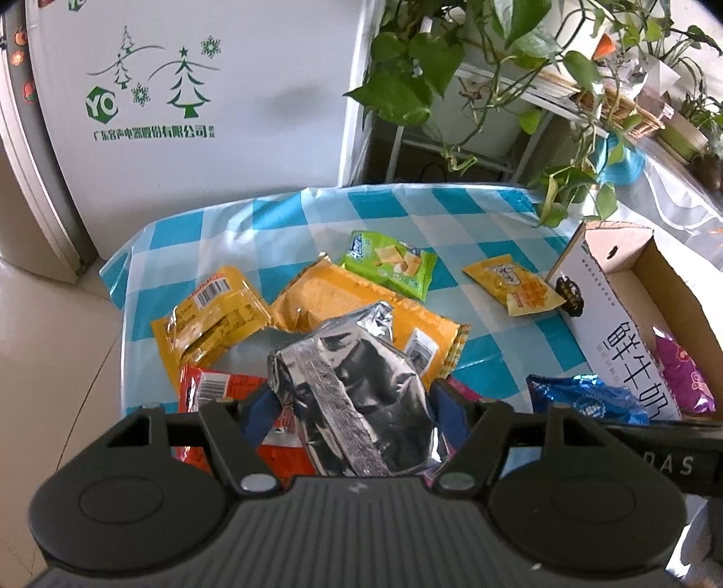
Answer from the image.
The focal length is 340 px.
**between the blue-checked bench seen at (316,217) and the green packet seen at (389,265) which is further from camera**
The blue-checked bench, by depth.

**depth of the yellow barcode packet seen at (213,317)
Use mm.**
The depth is 205 millimetres.

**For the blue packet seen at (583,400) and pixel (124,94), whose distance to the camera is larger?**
Probably pixel (124,94).

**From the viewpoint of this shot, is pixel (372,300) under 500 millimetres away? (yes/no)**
yes

